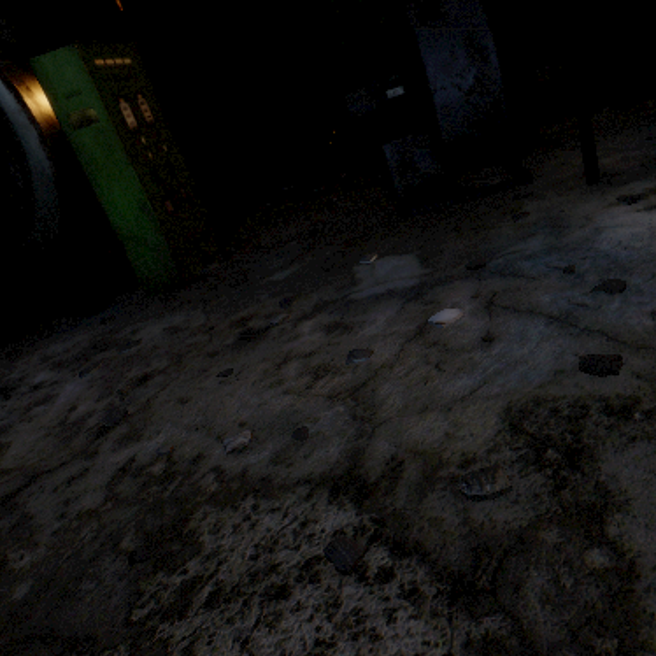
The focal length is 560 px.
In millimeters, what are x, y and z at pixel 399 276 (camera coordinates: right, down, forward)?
(571, -418, 4369)

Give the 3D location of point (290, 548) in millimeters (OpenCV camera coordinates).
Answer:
(-137, 856, 2307)

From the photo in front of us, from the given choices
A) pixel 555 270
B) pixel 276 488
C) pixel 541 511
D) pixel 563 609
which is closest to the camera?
pixel 563 609

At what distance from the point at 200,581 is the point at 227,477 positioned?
0.59 m

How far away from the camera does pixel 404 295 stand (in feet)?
13.2

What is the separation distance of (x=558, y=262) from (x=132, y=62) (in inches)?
196

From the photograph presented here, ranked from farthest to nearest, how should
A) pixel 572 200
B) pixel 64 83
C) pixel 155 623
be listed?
pixel 64 83 > pixel 572 200 > pixel 155 623

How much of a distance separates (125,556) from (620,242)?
11.1ft

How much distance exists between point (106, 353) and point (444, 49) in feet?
13.1

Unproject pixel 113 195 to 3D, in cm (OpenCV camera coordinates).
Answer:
(-209, -132, 563)

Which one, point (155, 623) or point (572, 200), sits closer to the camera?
point (155, 623)

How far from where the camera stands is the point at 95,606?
7.95 feet

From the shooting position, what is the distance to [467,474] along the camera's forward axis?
226cm

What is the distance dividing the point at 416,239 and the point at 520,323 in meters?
2.02

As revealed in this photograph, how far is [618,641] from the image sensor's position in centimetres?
156

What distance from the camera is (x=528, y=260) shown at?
3831mm

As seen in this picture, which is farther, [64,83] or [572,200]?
[64,83]

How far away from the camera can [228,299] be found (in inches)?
206

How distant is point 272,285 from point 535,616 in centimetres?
387

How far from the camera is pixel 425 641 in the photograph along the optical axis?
177 centimetres

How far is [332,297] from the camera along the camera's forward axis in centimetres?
445

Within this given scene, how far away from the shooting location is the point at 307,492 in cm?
256

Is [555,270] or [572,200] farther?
[572,200]
